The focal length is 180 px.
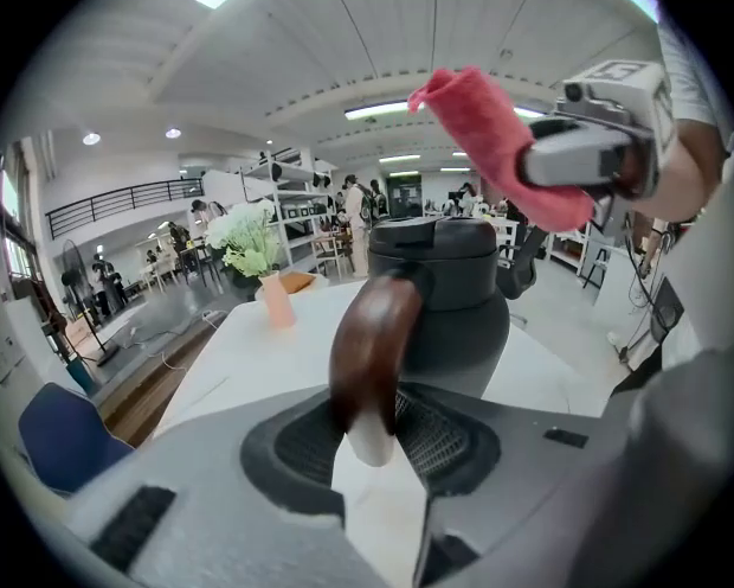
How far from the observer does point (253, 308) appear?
504 mm

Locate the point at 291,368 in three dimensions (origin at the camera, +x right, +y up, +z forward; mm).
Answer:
(-133, -131, 288)

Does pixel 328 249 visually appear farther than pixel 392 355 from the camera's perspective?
Yes

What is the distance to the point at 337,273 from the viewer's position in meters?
3.001

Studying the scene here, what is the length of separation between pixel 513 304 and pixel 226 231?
2.345 metres

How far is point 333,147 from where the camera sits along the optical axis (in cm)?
381.1

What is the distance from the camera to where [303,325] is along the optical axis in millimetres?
402

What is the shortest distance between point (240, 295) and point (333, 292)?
89.36 inches

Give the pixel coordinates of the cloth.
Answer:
(496, 136)

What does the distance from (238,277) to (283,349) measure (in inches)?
85.38

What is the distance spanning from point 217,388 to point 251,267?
0.777 feet

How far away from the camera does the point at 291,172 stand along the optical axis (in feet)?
7.930

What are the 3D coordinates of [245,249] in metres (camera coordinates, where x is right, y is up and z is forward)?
(-0.240, 0.089, 0.309)

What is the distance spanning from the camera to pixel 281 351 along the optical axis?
32.7 centimetres

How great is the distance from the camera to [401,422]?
0.268 ft

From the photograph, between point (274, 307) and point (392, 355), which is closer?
point (392, 355)

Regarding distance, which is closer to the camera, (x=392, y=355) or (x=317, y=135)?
(x=392, y=355)

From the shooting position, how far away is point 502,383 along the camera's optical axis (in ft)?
0.681
